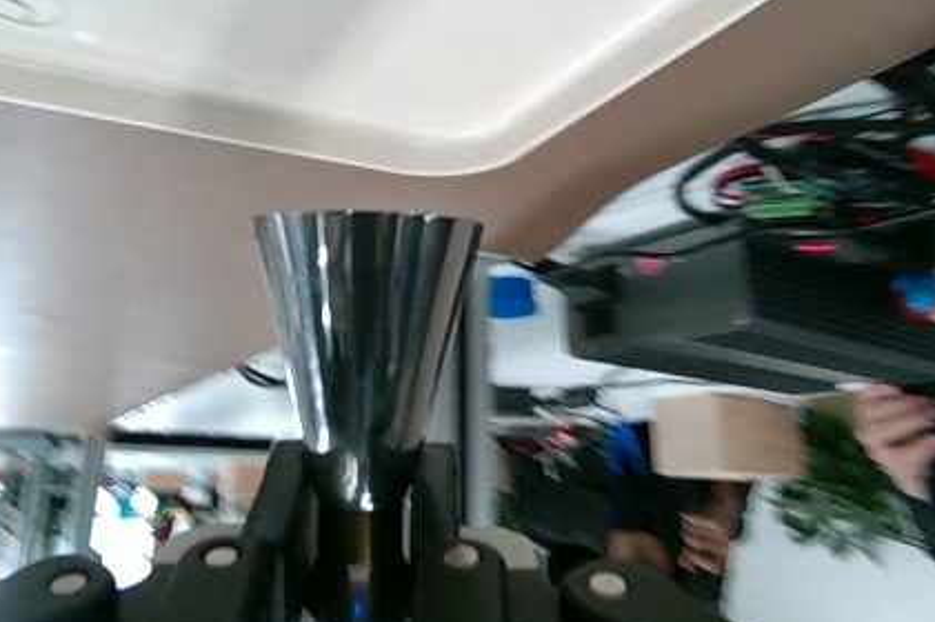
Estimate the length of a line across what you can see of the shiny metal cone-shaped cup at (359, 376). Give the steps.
True size ≈ 4.8 cm
Opposite edges: (352, 509), (369, 214)
Size in pixels = √((369 - 352)² + (509 - 214)²) = 295 px
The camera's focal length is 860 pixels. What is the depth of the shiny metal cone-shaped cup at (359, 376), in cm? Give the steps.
Depth = focal length · true size / size in pixels = 860 · 4.8 / 295 = 14.0 cm
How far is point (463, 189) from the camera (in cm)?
38.0
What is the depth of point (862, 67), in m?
0.279
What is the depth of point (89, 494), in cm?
143.1
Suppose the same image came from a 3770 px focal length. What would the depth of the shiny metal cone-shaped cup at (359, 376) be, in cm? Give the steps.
Depth = focal length · true size / size in pixels = 3770 · 4.8 / 295 = 61.3 cm
